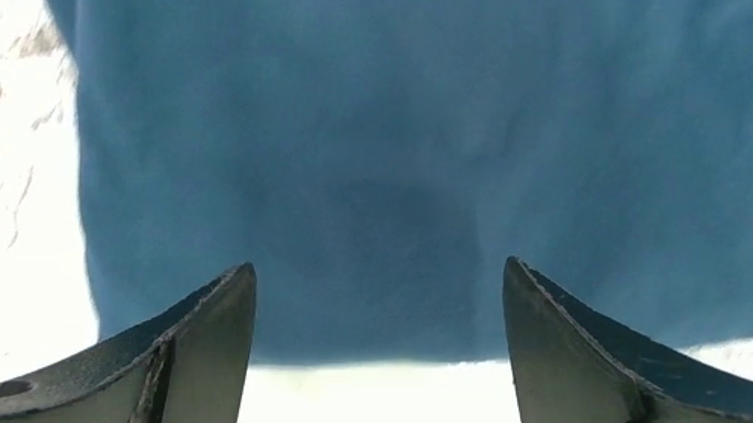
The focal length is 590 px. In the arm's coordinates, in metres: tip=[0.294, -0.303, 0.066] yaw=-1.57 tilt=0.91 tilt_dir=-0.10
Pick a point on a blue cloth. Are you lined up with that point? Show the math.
Blue cloth: pixel (383, 67)
Where the gripper would land, going straight down: (368, 271)
Gap right in the image ≈ 0.005 m
Gap up in the image ≈ 0.059 m
Image right, in the arm's axes = (cos(yaw), sin(yaw)) = (cos(-1.57), sin(-1.57)) = (0.001, -1.000)
Image up, in the arm's axes = (-sin(yaw), cos(yaw)) = (1.000, 0.001)
Move = gap right × image right + gap up × image up = 0.005 × (0.001, -1.000) + 0.059 × (1.000, 0.001) = (0.059, -0.005) m
Goal = tip + move = (0.294, -0.303) + (0.059, -0.005) = (0.353, -0.308) m
Distance to move = √(0.059² + (-0.005)²) = 0.059 m
Lined up (within 0.02 m)? 0.059 ≥ 0.02, so no
